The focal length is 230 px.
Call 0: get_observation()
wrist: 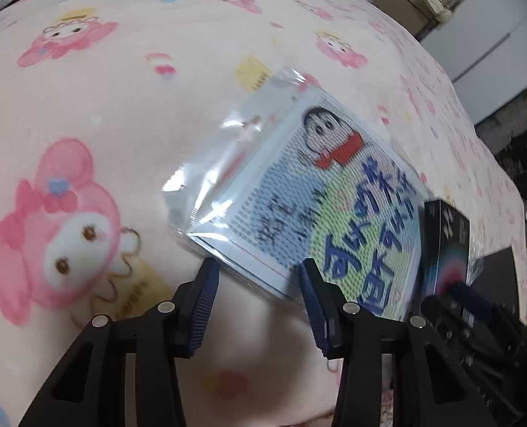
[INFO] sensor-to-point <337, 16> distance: 26.6 centimeters.
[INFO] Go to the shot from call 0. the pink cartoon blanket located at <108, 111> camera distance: 9.9 centimeters.
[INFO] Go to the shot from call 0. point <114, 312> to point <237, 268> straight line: 6.3 centimeters.
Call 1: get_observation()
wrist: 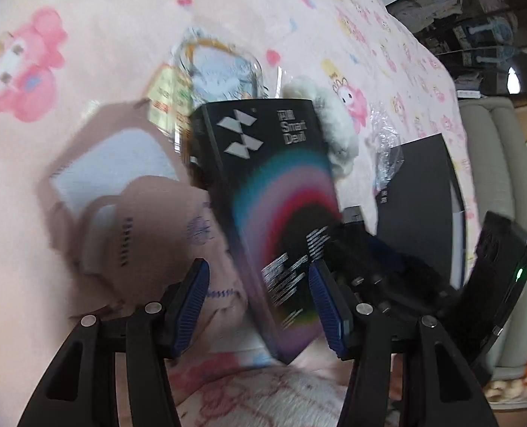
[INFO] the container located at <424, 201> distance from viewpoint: 23.2 centimeters.
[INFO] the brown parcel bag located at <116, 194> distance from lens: 9.1 centimeters.
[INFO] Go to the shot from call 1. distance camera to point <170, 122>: 12.2 centimeters.
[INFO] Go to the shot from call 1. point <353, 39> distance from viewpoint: 29.5 centimeters.
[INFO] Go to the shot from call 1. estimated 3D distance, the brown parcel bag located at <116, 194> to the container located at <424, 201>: 30.0 centimeters.
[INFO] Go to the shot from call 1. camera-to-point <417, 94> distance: 50.7 centimeters.
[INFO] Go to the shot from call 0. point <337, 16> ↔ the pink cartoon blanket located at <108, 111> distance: 38.6 centimeters.
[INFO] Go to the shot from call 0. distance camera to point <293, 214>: 12.0 centimeters.
